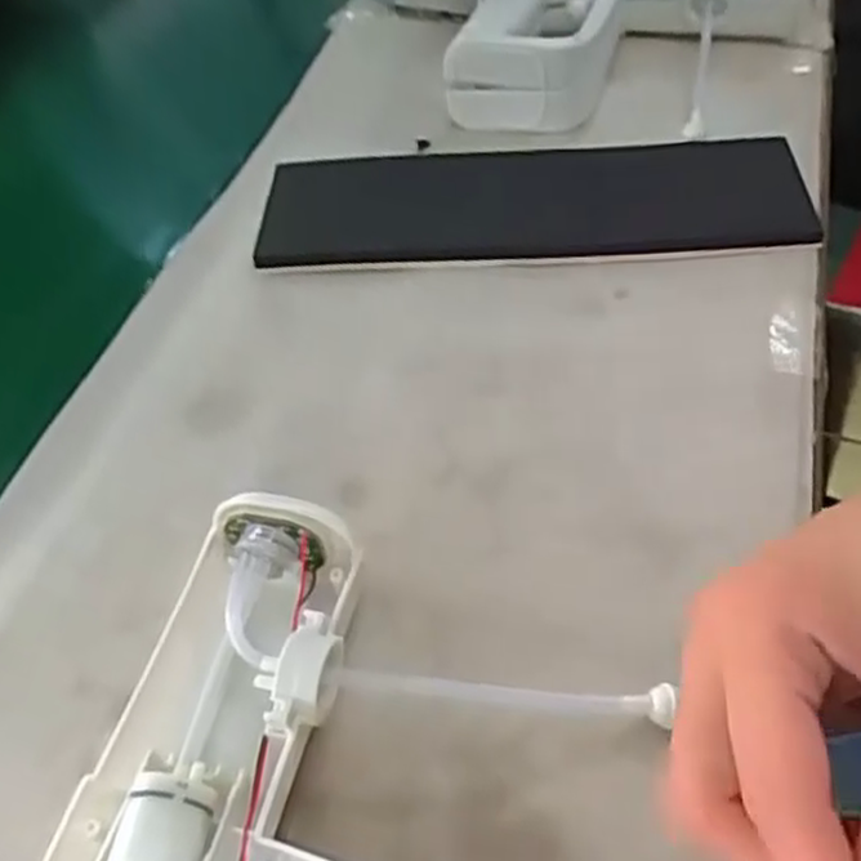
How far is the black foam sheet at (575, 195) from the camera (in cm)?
50.0
